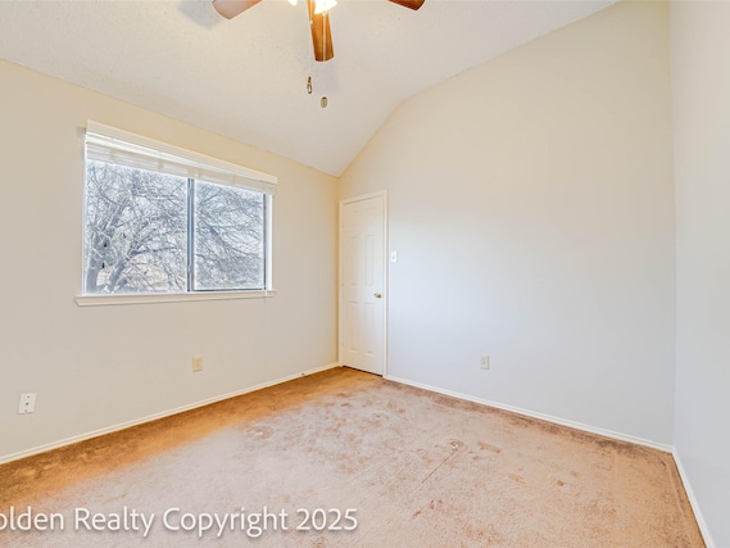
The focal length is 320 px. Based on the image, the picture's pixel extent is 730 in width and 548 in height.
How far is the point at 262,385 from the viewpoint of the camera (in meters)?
3.16

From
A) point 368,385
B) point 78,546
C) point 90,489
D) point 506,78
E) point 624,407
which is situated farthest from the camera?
point 368,385

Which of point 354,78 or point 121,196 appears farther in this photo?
point 354,78

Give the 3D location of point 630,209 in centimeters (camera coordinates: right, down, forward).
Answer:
(177, -43, 226)

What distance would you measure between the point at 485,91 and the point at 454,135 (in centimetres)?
41

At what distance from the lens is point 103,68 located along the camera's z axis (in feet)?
6.69

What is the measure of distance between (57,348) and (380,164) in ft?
10.6

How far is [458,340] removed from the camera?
9.95 feet

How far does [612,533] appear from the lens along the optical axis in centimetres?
144

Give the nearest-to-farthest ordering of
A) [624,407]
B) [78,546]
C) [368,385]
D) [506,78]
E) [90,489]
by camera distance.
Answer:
[78,546] < [90,489] < [624,407] < [506,78] < [368,385]

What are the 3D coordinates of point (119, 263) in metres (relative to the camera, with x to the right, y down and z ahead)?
(-1.82, -0.08, 2.31)

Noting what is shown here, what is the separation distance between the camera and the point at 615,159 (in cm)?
232

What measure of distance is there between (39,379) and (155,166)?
1.62 metres

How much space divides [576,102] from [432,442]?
2.64 metres

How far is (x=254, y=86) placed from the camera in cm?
261

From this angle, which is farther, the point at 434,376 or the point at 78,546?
the point at 434,376

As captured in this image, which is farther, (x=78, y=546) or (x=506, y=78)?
(x=506, y=78)

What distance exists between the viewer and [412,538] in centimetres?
137

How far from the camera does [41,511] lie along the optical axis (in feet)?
4.69

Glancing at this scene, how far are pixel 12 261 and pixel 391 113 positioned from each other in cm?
341

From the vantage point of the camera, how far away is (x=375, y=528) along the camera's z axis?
1420 mm

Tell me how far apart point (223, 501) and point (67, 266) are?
1.78 meters

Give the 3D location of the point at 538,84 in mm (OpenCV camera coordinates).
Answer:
(1358, -1501, 2634)
